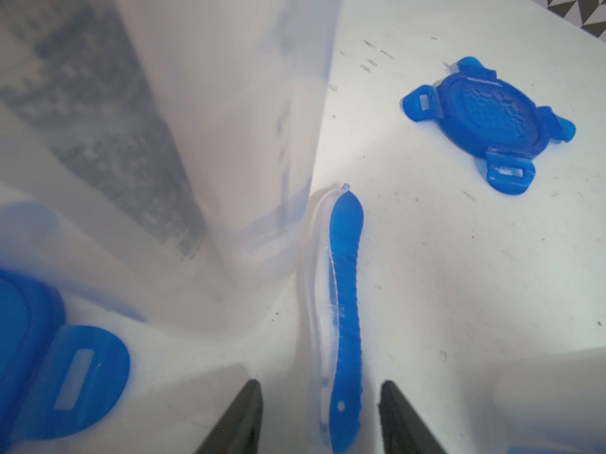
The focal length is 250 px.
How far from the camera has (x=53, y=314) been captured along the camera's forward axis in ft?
0.310

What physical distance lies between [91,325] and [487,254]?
0.191 m

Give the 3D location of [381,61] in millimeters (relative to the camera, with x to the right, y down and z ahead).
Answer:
(68, -132, 224)

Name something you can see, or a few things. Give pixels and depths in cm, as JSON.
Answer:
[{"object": "white table", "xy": [475, 275], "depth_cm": 13.4}, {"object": "blue toothbrush", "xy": [346, 294], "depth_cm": 11.0}]

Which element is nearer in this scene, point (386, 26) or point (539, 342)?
point (539, 342)

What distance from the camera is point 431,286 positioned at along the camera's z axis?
127 millimetres

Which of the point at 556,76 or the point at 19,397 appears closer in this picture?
the point at 19,397

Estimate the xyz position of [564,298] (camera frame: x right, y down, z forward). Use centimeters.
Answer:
(14.3, 3.7, 13.3)

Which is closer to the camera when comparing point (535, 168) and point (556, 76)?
point (535, 168)

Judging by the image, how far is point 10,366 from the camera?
8.6 cm

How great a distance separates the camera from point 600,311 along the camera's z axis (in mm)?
132

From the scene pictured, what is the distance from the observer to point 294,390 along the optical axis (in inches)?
3.84

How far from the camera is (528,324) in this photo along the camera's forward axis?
0.404 ft

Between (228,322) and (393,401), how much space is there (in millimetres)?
68

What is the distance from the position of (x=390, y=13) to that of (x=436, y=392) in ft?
1.040

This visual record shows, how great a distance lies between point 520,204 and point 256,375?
186 millimetres

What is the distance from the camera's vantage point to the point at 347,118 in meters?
0.183

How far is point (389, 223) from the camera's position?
143 mm
